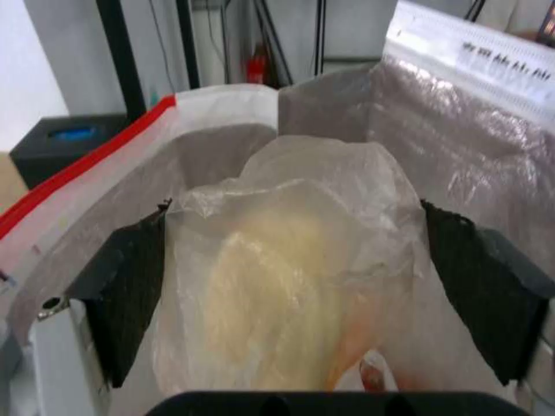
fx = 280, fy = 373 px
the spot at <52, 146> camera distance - 59.0 centimetres.
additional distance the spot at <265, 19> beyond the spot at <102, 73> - 173.2 centimetres.
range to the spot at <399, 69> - 25.1 centimetres.
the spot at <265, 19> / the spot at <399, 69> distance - 257.9 centimetres.
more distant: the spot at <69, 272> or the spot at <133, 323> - The spot at <69, 272>.
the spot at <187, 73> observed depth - 134.8 centimetres.
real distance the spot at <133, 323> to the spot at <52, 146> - 67.3 centimetres.
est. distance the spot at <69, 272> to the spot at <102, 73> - 78.1 centimetres.
